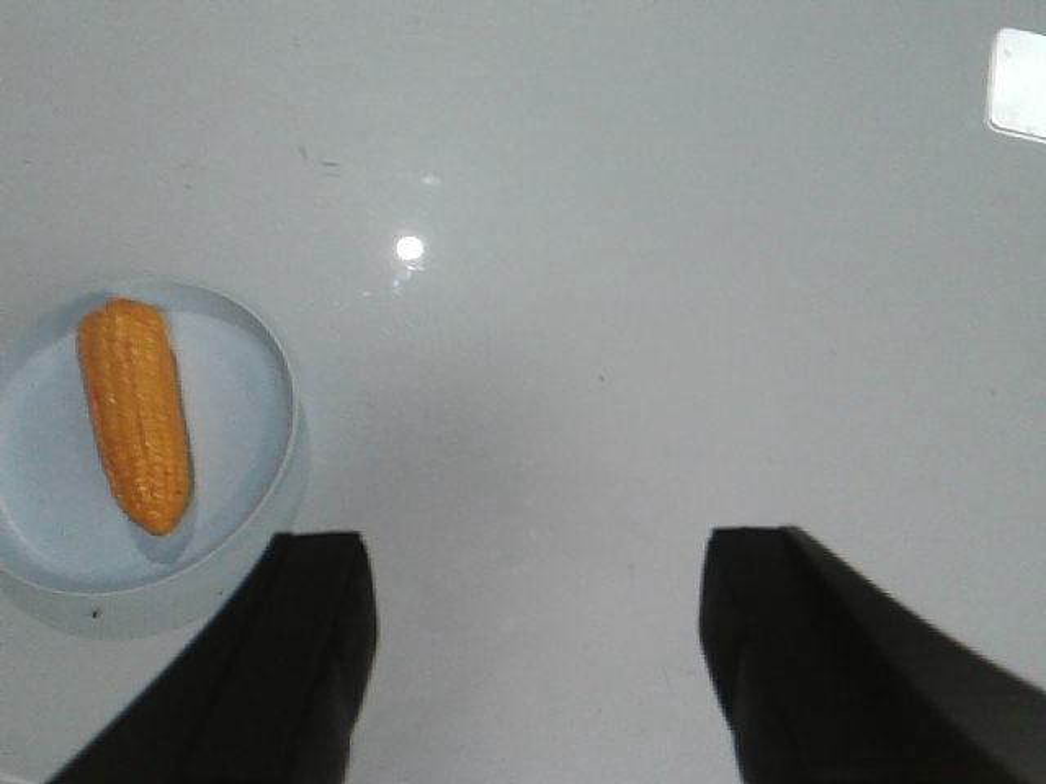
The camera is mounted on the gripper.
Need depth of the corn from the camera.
17.3 inches
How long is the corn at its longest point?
5.3 inches
